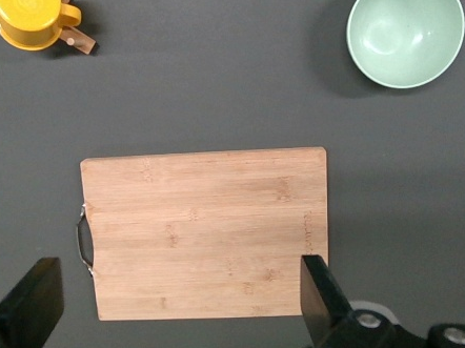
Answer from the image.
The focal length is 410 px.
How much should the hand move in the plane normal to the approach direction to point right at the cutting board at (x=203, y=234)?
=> right by 0.3 cm and down by 11.8 cm
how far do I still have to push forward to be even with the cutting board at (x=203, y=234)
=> around 38.7 cm
